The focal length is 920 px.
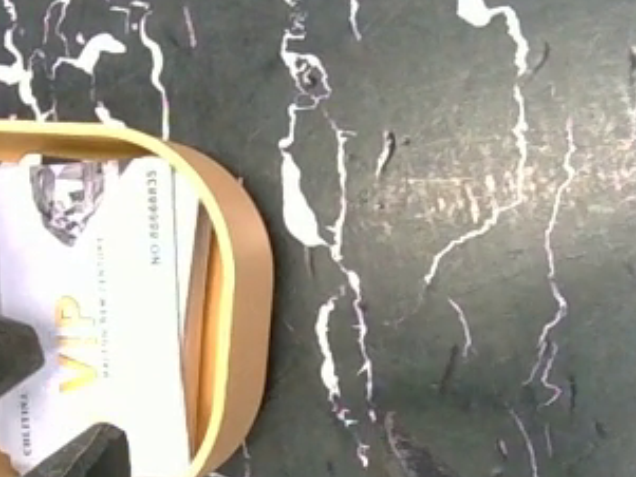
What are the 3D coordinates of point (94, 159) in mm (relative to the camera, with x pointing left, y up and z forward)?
(61, 21, 249)

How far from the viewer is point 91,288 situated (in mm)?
245

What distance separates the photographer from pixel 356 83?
256mm

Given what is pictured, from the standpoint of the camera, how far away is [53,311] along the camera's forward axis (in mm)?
249

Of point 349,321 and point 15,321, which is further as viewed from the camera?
point 349,321

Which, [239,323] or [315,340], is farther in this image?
[315,340]

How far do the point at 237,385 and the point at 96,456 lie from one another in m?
0.113

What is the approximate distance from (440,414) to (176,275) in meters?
0.081

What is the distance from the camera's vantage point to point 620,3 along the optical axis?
0.238 m

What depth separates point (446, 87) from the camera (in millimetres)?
249

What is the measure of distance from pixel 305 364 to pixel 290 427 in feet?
0.062

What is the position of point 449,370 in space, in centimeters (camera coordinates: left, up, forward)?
(-3.5, -3.6, 24.7)

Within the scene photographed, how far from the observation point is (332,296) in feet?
0.841

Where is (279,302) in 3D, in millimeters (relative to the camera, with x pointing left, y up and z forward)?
(11, -19, 261)

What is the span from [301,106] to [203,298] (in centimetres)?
6.1

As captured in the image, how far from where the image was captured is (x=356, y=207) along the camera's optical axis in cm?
25.5

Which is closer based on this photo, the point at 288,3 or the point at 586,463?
the point at 586,463

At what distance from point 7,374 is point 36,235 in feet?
0.140

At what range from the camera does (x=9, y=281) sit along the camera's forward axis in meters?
0.253

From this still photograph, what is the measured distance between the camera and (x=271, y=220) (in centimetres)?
26.2

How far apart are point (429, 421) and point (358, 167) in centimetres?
7.2
